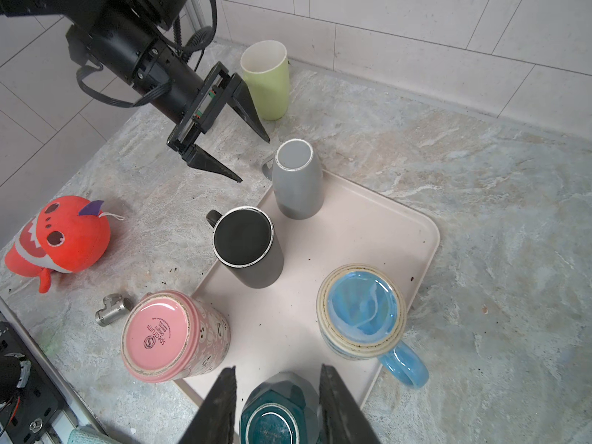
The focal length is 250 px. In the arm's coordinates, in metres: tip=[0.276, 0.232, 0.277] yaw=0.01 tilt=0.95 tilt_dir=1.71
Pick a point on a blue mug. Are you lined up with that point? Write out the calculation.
Blue mug: at (362, 310)
Spot straight below the gripper: (309, 378)
Offset right in the picture ≈ 0.060 m
Offset up in the picture ≈ 0.052 m
Picture right, in the arm's axes = (cos(yaw), sin(yaw)) = (cos(0.01), sin(0.01)) = (1.000, 0.010)
Picture up, in the arm's axes = (-sin(yaw), cos(yaw)) = (-0.010, 1.000)
Move = offset right · picture right + offset up · picture up = 0.060 · (1.000, 0.010) + 0.052 · (-0.010, 1.000) = (0.059, 0.053) m
New position = tip + move = (0.276, 0.232) + (0.059, 0.053) = (0.335, 0.285) m
Length of the move = √(0.059² + 0.053²) = 0.079 m
Lined up (within 0.02 m)? 0.079 ≥ 0.02, so no
